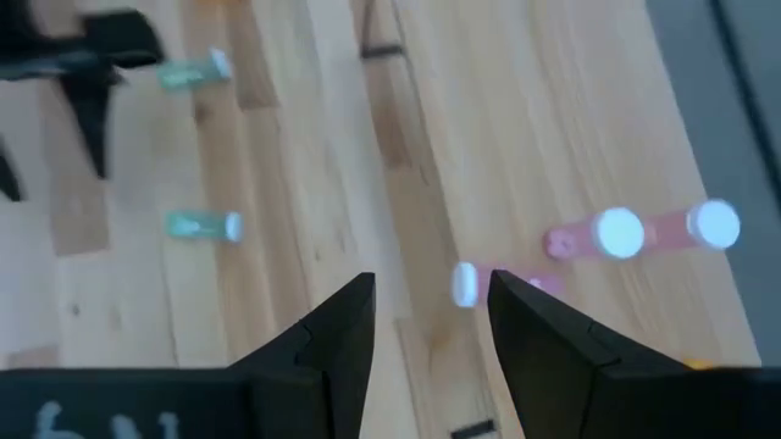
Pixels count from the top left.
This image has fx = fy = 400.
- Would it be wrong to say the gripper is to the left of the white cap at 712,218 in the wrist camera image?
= no
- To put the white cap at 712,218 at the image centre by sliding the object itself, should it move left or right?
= left
